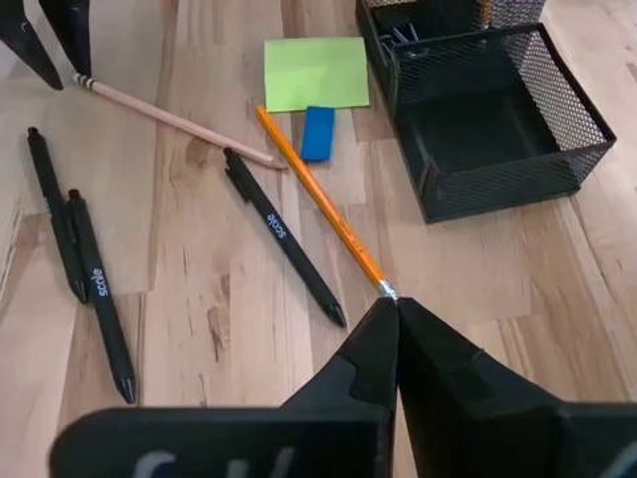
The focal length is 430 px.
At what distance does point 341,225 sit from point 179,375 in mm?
123

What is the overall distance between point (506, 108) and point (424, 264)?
141 mm

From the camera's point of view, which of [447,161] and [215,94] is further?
[215,94]

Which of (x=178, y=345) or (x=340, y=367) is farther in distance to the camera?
(x=178, y=345)

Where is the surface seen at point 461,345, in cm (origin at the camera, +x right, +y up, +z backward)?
(2.5, -1.9, -7.4)

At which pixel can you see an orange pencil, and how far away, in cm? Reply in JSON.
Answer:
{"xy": [323, 206], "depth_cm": 27.2}

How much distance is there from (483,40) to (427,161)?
10.4 centimetres

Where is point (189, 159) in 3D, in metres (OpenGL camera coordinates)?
(-0.087, 0.054, -0.303)

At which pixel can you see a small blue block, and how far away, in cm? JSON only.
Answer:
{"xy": [319, 130], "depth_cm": 29.7}

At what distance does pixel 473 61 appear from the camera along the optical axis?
28.4 cm

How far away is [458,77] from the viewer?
0.29 m

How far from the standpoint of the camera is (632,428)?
0.108 ft

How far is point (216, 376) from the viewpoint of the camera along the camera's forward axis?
0.770ft

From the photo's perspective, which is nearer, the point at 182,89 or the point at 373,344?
the point at 373,344

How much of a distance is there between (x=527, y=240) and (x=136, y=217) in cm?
24.6

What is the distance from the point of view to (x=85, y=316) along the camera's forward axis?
10.08 inches

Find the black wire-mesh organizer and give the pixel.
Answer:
(491, 113)

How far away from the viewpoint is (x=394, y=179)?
283mm

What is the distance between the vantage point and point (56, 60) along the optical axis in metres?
0.36

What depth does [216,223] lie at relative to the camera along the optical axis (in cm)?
27.8
